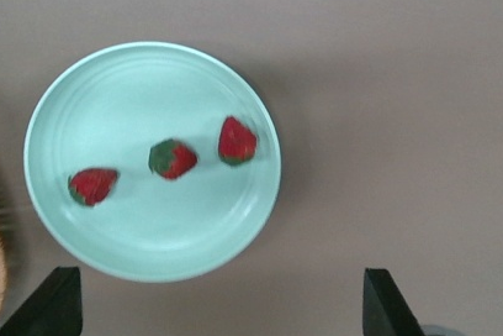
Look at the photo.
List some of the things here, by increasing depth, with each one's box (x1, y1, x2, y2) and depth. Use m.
red strawberry: [218, 116, 258, 167], 0.356 m
red strawberry: [148, 138, 197, 180], 0.363 m
red strawberry: [68, 168, 120, 206], 0.367 m
turquoise plate: [25, 42, 281, 282], 0.380 m

